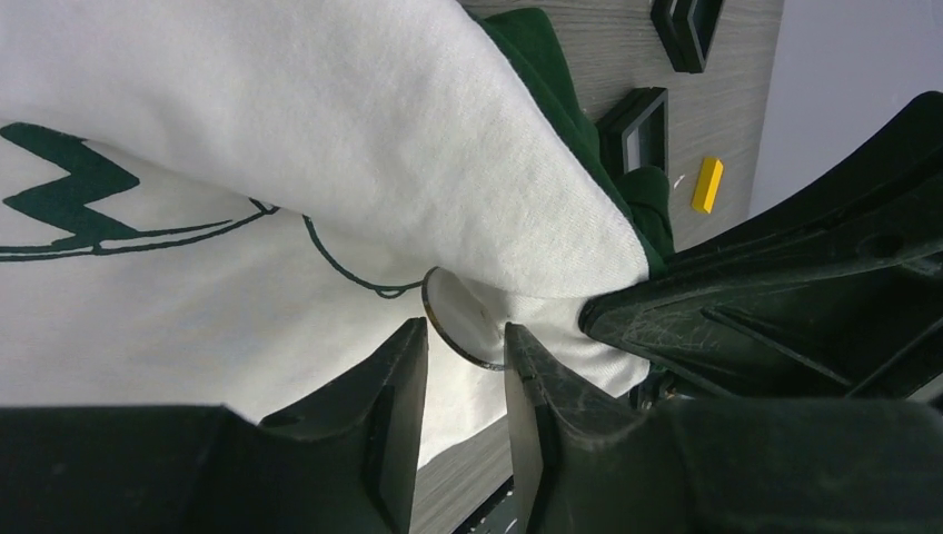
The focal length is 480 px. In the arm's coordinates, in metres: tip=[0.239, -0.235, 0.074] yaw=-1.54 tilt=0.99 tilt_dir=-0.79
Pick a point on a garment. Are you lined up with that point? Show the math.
Garment: at (331, 110)
Where the gripper would land, going straight down: (449, 323)
Error right in the image ≈ -0.036 m
Error up in the image ≈ 0.063 m
Image right, in the arm's axes = (cos(yaw), sin(yaw)) = (cos(-1.54), sin(-1.54)) = (0.031, -1.000)
Image up, in the arm's axes = (-sin(yaw), cos(yaw)) = (1.000, 0.031)
Move = error right × image right + error up × image up = -0.036 × (0.031, -1.000) + 0.063 × (1.000, 0.031) = (0.062, 0.038) m
New position = tip + move = (0.239, -0.235) + (0.062, 0.038) = (0.301, -0.197) m
Distance to move = √(0.062² + 0.038²) = 0.073 m
Lined up (within 0.02 m)? 0.073 ≥ 0.02, so no
